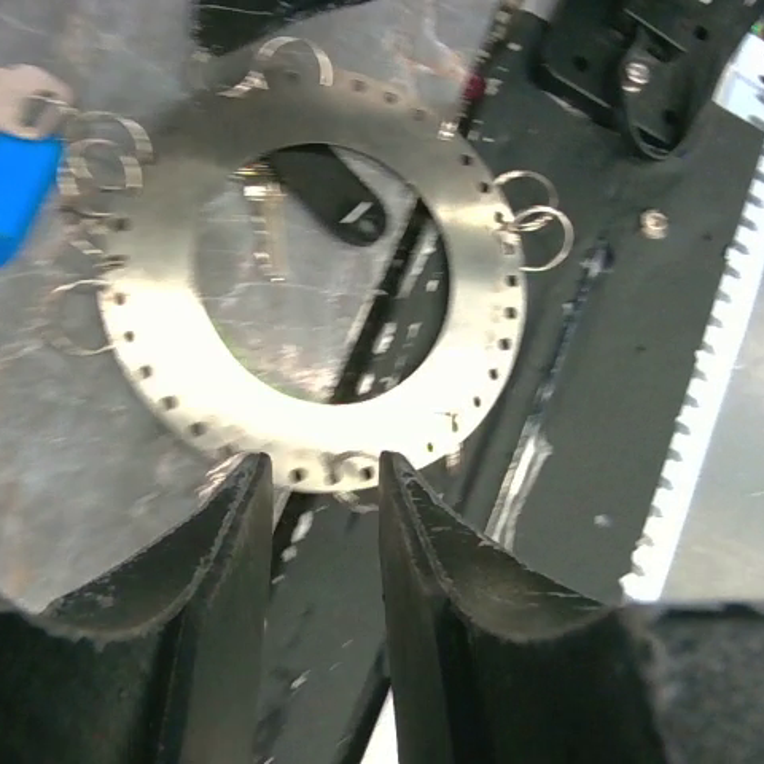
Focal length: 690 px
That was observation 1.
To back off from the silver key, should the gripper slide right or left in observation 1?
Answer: right
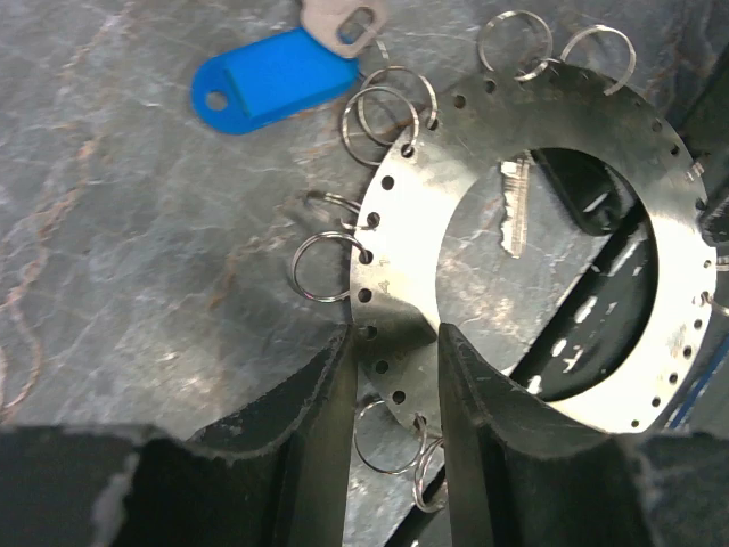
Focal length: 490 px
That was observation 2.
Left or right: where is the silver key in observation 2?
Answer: right
